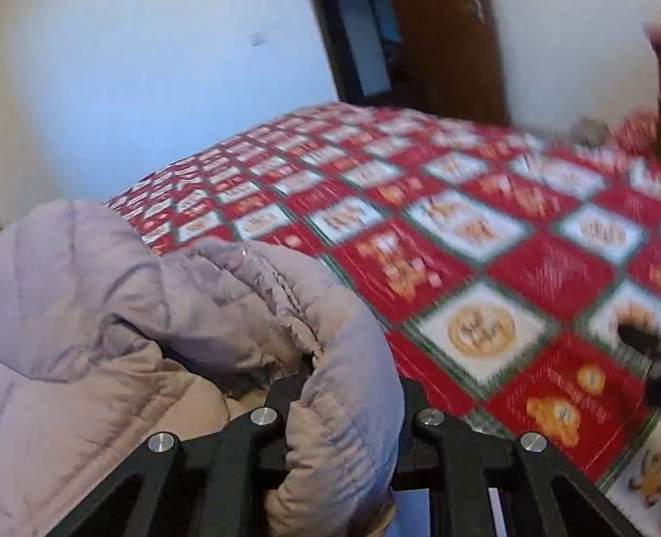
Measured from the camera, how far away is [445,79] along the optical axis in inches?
85.78

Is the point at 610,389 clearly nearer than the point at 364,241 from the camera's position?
Yes

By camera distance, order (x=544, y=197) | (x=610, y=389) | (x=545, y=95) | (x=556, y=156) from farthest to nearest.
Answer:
(x=545, y=95)
(x=556, y=156)
(x=544, y=197)
(x=610, y=389)

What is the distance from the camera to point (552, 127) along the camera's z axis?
164.6cm

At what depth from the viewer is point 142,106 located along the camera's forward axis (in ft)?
5.390

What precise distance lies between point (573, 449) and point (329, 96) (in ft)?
7.914

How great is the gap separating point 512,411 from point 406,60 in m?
2.954

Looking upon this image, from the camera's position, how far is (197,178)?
866 mm

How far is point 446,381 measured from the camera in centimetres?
21.9

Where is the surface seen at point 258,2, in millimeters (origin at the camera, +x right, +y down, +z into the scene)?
(-478, -1690, 1637)

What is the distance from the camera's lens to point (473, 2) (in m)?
1.493

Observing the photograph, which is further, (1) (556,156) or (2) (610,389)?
(1) (556,156)

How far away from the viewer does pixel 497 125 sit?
200.6cm

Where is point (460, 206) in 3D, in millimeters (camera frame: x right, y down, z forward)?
(154, -74, 380)

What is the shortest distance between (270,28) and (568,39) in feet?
5.943

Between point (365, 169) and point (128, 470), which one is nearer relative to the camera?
point (128, 470)

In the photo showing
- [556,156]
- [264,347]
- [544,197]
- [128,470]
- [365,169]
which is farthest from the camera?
[365,169]

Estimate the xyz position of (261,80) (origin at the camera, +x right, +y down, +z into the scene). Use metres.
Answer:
(-0.455, -1.207, 1.917)

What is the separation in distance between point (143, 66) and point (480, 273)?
214.2cm

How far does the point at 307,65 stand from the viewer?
1.990 metres

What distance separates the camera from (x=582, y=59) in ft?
3.883

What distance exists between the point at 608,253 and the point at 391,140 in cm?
48.0

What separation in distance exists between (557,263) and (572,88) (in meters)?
1.893
